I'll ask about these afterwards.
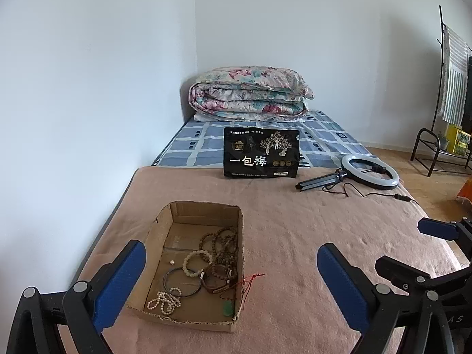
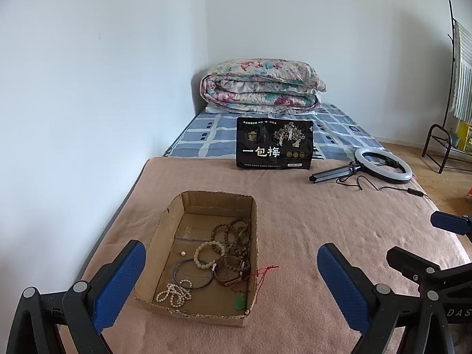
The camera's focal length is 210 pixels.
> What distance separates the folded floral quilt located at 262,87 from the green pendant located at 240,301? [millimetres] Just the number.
1119
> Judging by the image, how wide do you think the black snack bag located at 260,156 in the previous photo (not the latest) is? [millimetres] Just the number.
152
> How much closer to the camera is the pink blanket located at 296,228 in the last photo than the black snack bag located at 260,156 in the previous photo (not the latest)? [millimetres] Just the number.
192
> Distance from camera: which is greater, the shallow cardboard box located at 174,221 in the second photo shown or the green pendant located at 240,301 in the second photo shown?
shallow cardboard box
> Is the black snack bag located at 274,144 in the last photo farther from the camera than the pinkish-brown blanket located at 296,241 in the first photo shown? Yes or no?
yes
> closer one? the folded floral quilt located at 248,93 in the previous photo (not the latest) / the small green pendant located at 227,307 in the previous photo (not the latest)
small green pendant
